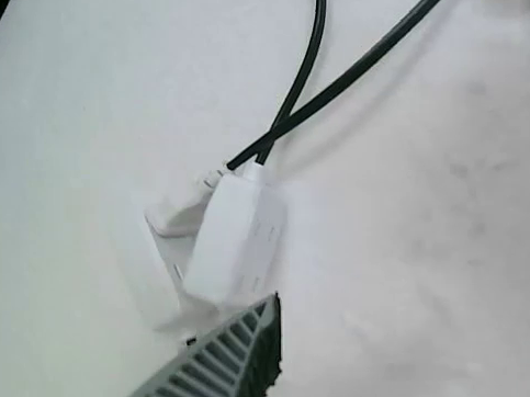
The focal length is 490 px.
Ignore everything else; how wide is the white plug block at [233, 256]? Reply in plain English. 32 mm, roughly.
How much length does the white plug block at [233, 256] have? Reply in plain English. close to 61 mm
